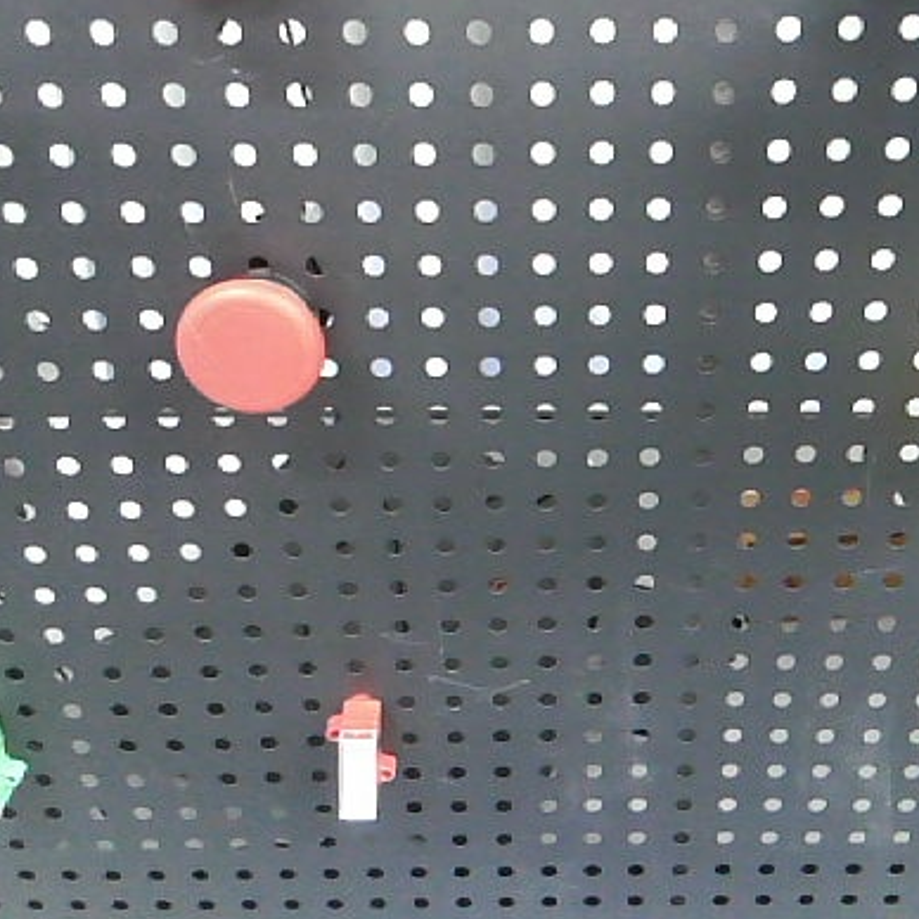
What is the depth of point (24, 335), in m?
0.333
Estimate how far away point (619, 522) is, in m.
0.364
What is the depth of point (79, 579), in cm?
36.9
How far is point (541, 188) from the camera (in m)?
0.316
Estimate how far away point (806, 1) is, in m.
0.298
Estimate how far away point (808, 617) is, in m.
0.379
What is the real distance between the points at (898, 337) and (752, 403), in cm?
4.6
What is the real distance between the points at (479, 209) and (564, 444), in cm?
7.7
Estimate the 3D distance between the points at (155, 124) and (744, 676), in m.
0.251
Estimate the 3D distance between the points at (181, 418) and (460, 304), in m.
0.091
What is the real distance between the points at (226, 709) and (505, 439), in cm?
14.1
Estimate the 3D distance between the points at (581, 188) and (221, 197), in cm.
9.7
